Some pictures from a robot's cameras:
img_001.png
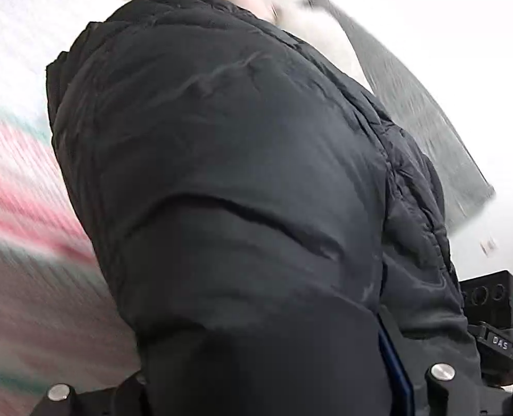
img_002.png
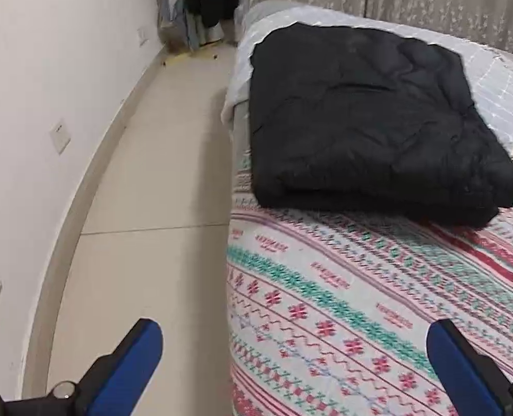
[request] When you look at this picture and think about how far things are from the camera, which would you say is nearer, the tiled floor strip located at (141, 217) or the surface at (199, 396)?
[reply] surface at (199, 396)
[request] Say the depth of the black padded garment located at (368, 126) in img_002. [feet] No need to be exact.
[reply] 1
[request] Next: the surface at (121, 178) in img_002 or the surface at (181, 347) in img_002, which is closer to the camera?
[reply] surface at (181, 347) in img_002
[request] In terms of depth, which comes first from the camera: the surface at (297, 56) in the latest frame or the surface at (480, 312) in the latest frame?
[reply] surface at (480, 312) in the latest frame
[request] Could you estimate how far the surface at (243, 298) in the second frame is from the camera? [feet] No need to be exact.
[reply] 1
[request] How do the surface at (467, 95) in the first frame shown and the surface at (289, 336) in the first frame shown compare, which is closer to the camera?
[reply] surface at (289, 336) in the first frame shown
